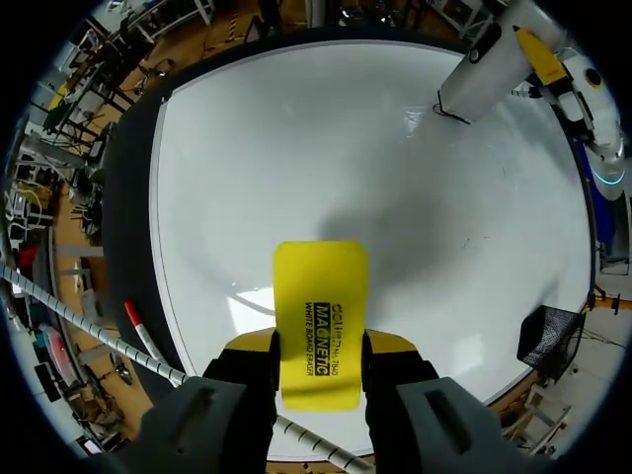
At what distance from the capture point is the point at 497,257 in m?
0.18

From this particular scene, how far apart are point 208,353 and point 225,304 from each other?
6.8cm

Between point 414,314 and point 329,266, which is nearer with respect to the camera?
point 329,266

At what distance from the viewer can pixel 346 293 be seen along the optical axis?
10.1 centimetres

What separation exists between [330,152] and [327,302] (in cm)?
14.5

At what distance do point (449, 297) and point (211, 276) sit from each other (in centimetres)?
24.1

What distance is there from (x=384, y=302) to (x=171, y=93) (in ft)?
1.38

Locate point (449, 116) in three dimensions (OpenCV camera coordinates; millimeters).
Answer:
(159, -155, 186)

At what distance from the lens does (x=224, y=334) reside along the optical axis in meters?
0.18

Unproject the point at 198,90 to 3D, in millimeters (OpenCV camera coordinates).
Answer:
(-174, -216, 199)

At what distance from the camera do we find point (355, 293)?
101 millimetres

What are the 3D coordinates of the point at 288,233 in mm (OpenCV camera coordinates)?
(-29, -7, 185)

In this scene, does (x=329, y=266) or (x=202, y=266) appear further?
(x=202, y=266)

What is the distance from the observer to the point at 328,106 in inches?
7.49

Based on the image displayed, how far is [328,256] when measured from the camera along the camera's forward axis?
0.318 feet

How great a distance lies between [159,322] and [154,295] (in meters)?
0.04

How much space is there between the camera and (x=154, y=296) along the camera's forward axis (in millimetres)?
191

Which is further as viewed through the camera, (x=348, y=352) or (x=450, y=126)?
(x=450, y=126)

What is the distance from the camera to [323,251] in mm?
97

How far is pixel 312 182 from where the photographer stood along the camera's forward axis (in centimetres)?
18.7

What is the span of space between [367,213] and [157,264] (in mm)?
240
